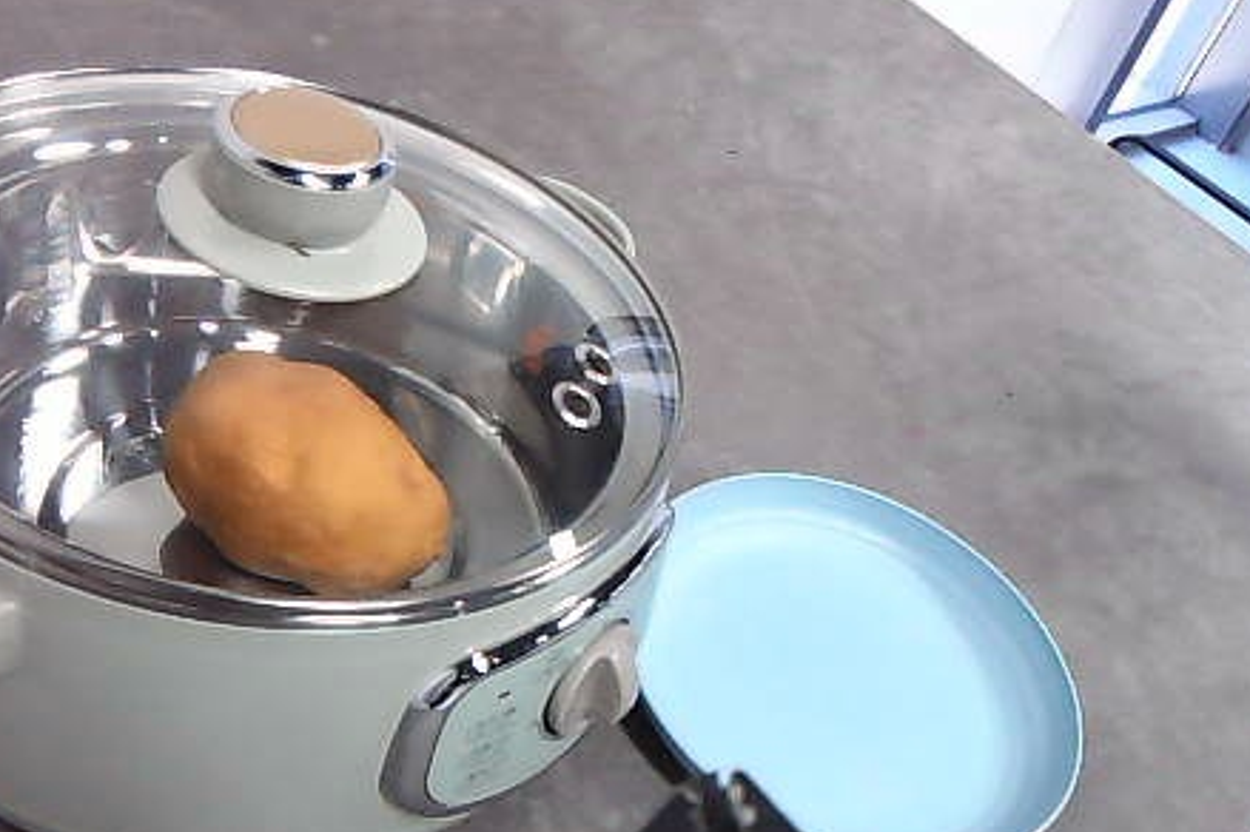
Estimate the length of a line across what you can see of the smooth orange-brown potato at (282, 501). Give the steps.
Physical size ~ 6.3 cm
Endpoints: (228, 556), (377, 407)
Size in pixels = sqrt((377 - 228)**2 + (556 - 407)**2) = 211 px
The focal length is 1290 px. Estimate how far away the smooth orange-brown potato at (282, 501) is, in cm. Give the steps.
Distance = focal length * physical size / size in pixels = 1290 * 6.3 / 211 = 38.5 cm
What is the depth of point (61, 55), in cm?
66.2
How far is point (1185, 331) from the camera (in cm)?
86.3
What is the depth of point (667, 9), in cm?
95.7
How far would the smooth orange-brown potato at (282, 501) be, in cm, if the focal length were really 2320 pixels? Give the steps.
Distance = focal length * physical size / size in pixels = 2320 * 6.3 / 211 = 69.3 cm
